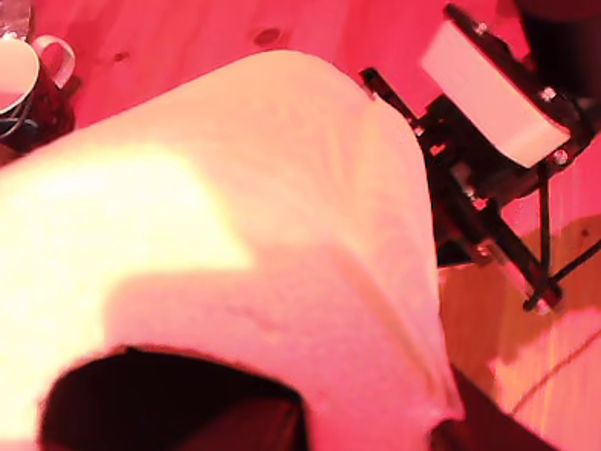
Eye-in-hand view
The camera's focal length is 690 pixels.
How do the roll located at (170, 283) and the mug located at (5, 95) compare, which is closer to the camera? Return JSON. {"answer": "roll"}
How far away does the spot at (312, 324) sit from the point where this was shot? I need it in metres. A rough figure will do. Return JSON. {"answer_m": 0.09}
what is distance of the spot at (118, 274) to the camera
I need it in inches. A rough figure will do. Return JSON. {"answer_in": 4}
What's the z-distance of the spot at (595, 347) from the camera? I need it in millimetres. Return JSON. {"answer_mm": 498}
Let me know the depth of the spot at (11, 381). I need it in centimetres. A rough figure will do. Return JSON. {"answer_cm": 9}
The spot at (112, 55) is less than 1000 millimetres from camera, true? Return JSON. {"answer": true}
